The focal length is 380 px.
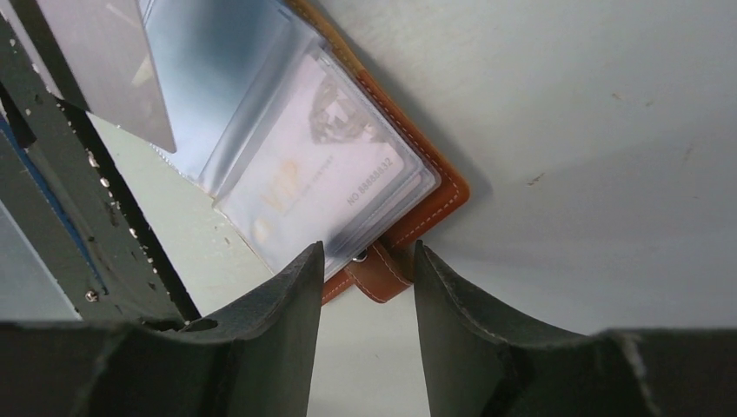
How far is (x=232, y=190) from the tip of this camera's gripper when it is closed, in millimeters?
67

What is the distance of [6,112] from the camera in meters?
0.224

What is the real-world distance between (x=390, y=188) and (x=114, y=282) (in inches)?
9.03

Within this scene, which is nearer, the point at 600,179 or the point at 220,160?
the point at 600,179

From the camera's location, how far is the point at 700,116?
104 millimetres

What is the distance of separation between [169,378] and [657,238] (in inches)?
5.52

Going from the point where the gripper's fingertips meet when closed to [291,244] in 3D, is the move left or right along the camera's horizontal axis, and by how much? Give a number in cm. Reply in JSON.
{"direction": "left", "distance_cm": 3.3}

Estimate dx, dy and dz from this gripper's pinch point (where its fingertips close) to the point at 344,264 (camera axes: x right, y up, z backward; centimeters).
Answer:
(-1.0, -0.6, -0.5)

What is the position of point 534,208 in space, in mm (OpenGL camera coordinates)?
(57, 0, -132)

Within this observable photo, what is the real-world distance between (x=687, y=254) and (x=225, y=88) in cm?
17.4

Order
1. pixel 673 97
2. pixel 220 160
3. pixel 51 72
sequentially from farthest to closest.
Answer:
1. pixel 220 160
2. pixel 51 72
3. pixel 673 97

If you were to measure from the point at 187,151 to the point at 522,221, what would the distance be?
145 millimetres

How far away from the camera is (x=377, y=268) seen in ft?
0.493

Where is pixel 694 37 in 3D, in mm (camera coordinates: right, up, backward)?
(85, 45, -98)

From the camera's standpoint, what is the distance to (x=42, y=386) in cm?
3.0

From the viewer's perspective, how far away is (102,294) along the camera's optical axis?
26.5 centimetres

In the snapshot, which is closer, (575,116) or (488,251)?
(575,116)

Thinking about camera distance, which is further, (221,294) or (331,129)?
(221,294)

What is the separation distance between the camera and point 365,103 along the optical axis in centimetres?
12.6

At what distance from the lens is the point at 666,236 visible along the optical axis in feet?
0.391

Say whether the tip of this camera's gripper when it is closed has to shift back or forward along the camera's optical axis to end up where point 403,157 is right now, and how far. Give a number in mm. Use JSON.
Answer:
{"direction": "back", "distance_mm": 24}

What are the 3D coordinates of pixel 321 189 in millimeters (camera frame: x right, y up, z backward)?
(-20, 7, -146)

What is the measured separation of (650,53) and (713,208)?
51 mm

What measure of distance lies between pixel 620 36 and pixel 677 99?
0.024m

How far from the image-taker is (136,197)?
215 millimetres

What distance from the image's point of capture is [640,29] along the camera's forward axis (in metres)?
0.101

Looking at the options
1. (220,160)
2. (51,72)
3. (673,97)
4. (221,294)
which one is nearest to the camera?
(673,97)
